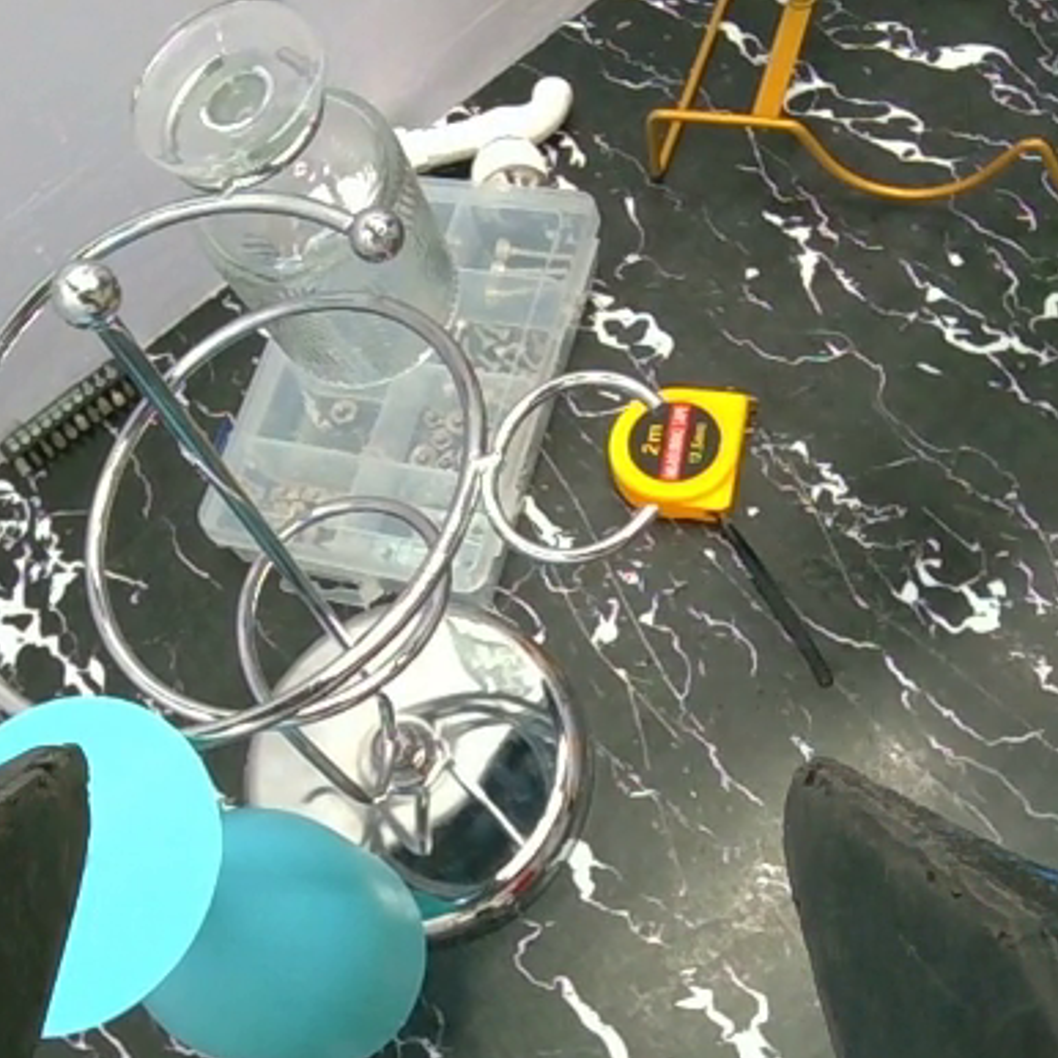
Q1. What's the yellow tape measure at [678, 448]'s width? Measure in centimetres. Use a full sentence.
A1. To fit around the yellow tape measure at [678, 448], the fingers should spread 5.7 cm.

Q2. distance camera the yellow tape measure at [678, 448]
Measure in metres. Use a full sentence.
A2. The z-distance from the camera to the yellow tape measure at [678, 448] is 0.512 m.

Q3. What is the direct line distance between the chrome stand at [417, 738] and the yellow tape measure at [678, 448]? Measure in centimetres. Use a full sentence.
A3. The yellow tape measure at [678, 448] lies at a distance from the chrome stand at [417, 738] of about 16.9 cm.

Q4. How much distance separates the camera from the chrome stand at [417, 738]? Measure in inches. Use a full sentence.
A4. In this image, the depth of the chrome stand at [417, 738] is roughly 19.1 in.

